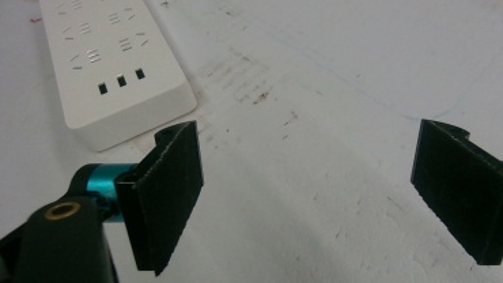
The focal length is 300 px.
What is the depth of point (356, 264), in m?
0.169
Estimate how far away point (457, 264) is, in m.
0.167
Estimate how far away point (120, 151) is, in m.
0.219
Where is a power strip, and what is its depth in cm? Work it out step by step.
Position in the image: (124, 90)
Edges: (58, 77), (160, 32)
Apparent span = √((160 - 58)² + (77 - 32)²) = 111 px
True span ≈ 8.4 cm
Depth = focal length × true span / apparent span = 300 × 8.4 / 111 = 22.7 cm
